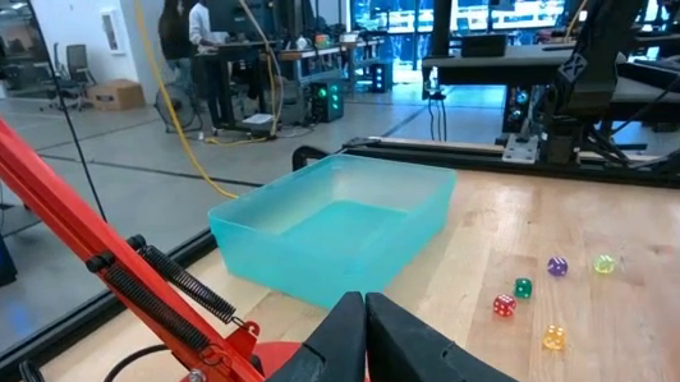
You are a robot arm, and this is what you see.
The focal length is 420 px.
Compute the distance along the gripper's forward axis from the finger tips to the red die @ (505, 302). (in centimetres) Around 21.9cm
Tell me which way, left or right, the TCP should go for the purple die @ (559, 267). Right
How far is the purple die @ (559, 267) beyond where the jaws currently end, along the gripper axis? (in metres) Around 0.276m
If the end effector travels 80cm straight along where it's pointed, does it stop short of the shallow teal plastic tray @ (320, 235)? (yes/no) No
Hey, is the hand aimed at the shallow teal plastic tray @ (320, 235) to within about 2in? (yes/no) No
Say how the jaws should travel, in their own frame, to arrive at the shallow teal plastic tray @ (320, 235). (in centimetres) Left by 1.8cm, then down by 12.2cm, then forward by 38.6cm
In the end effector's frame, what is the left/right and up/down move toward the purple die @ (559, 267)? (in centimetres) Right by 22.0cm, then down by 11.5cm
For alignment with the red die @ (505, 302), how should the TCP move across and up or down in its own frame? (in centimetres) Right by 14.5cm, then down by 12.2cm
